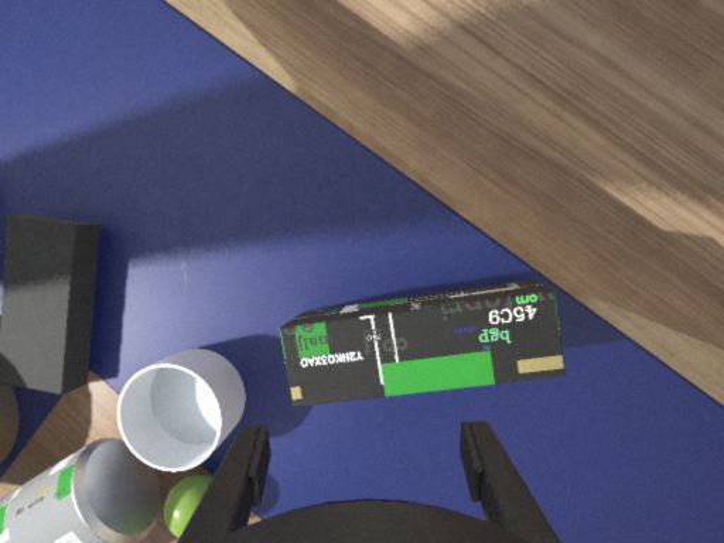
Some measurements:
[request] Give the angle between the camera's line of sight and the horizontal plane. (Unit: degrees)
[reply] 81
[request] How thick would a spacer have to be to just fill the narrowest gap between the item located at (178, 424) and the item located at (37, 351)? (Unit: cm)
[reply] 5
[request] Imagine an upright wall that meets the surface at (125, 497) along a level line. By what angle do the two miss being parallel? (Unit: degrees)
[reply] 0
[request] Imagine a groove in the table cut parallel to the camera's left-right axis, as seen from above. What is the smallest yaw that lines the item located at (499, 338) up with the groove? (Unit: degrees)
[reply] 9
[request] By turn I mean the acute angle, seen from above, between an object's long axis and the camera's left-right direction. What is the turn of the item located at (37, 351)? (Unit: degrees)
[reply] 82
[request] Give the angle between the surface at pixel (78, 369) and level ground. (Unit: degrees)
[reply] 90
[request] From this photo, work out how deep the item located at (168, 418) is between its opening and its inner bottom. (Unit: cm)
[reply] 3
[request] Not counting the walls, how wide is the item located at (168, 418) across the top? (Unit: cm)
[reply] 6
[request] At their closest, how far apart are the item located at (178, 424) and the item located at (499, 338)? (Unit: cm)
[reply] 5
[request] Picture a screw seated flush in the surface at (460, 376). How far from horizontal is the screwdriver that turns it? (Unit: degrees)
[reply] 90
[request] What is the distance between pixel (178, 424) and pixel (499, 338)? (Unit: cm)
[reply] 21
